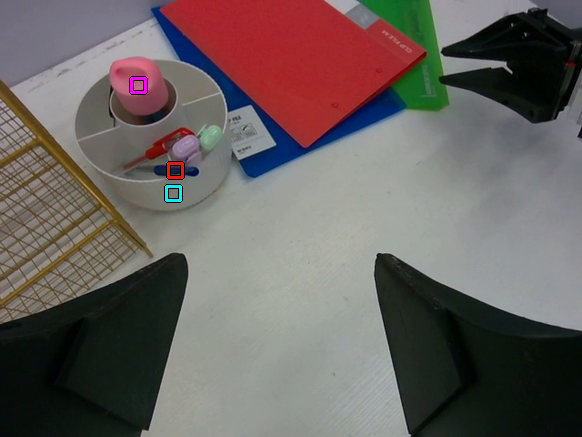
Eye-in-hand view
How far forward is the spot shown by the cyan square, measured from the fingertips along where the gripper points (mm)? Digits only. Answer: 168
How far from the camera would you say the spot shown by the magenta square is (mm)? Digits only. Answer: 294
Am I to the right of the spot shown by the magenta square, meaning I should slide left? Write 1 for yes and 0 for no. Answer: 1
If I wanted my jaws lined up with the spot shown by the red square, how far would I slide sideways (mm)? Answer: 96 to the left
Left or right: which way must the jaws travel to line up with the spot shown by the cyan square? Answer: left
